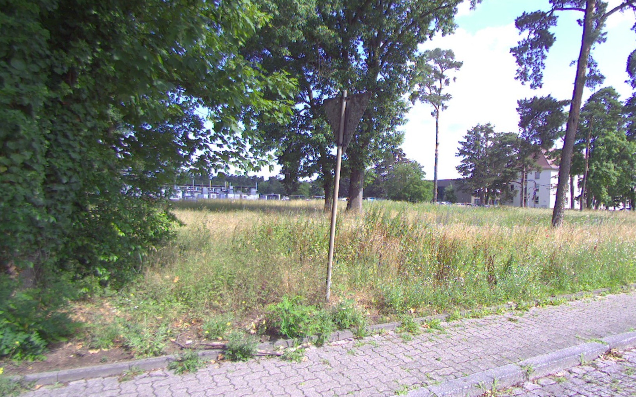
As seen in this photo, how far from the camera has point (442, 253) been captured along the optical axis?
6.19 metres

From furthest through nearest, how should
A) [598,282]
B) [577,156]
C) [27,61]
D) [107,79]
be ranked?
[577,156] → [598,282] → [107,79] → [27,61]

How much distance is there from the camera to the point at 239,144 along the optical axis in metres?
6.71

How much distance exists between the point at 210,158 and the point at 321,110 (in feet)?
9.19

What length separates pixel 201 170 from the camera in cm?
667

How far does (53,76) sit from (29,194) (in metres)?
1.14

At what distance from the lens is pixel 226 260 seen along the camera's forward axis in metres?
5.46

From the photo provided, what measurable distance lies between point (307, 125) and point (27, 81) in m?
26.1

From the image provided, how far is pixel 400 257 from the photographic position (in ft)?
23.3

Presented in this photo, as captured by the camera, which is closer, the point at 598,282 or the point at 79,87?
the point at 79,87

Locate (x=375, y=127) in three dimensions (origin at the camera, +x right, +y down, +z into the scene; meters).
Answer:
(4.29, -5.05, 29.01)

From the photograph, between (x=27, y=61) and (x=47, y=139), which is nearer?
(x=27, y=61)

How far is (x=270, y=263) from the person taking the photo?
5732mm

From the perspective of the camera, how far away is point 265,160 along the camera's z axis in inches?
296

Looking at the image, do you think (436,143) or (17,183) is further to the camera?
(436,143)

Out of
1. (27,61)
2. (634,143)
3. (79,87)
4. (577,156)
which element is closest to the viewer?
(27,61)

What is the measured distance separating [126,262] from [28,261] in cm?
229

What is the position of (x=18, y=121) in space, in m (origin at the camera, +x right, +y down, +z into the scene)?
(-2.64, -0.65, 3.62)

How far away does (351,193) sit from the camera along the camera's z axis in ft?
100

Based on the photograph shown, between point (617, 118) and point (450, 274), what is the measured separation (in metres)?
63.4

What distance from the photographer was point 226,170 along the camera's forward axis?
7.93m

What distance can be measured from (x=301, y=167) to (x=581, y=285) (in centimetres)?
2292

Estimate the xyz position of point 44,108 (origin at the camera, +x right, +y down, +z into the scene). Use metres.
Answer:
(-2.83, -0.90, 4.24)
